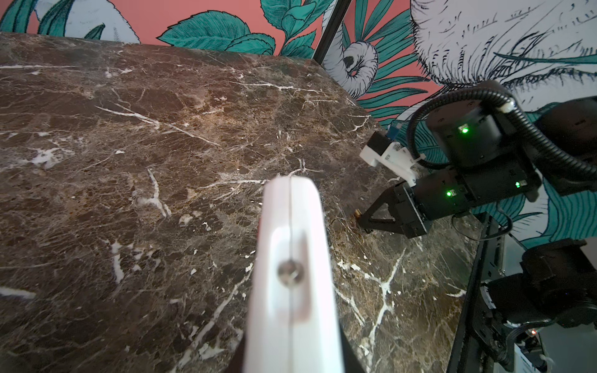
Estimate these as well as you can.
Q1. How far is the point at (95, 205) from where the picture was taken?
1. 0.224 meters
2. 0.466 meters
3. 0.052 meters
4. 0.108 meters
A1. 1. 0.224 meters

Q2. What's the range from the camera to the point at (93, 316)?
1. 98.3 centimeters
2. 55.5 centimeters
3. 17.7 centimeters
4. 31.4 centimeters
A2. 3. 17.7 centimeters

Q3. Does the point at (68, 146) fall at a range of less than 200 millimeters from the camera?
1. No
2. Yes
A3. 1. No

